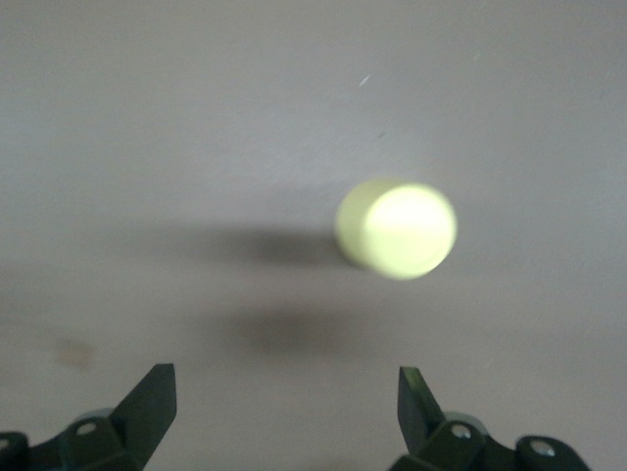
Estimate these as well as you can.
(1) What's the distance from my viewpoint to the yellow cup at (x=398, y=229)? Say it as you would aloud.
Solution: two hundred twenty-seven millimetres
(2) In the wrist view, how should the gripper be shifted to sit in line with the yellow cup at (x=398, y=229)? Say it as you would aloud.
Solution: sixty-one millimetres to the right, fifty-seven millimetres up
